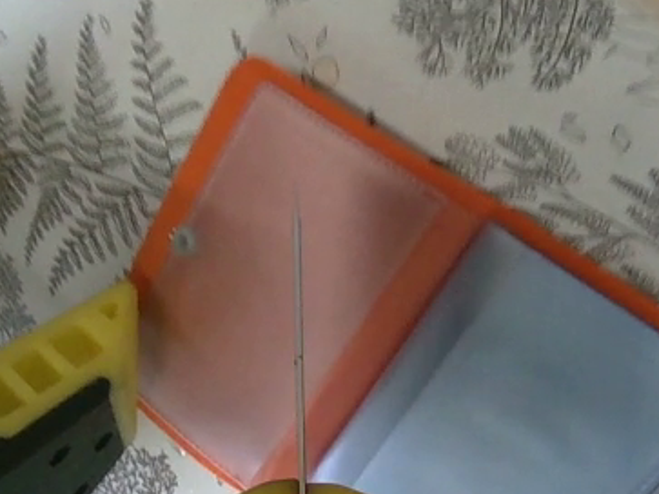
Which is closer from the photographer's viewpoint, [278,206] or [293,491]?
[293,491]

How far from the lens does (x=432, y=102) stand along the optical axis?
0.174 m

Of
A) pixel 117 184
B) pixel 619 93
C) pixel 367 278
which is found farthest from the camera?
pixel 117 184

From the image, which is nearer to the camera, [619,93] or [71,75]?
[619,93]

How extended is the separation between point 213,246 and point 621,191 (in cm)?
10.5

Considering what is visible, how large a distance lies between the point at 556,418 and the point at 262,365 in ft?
0.254

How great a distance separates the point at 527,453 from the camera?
0.169m

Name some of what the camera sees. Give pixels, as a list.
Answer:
- pinkish clear pocket (236, 306)
- thin credit card (300, 340)

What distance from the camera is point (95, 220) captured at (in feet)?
0.684

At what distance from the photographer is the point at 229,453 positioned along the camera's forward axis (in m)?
0.203

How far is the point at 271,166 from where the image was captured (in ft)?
0.618

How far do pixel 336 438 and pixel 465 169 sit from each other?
0.253 feet

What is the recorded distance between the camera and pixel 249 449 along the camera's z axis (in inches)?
7.90

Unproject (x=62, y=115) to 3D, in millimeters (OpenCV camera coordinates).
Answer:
(-80, -39, 208)

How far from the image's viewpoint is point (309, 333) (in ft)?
0.617

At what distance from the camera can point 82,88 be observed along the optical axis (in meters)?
0.204

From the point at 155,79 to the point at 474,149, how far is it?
0.090 meters

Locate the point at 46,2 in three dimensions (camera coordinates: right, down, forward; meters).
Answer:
(-0.084, -0.072, 0.205)
